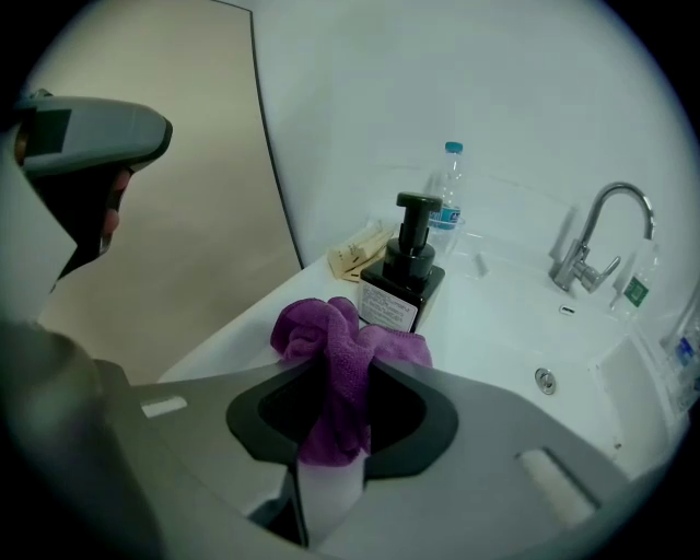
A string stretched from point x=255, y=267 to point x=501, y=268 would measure 68.3 cm.
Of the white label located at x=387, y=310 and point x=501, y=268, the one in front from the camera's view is the white label located at x=387, y=310.
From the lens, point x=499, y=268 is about 28.6 cm away.
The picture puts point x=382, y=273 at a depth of 15.4 cm.
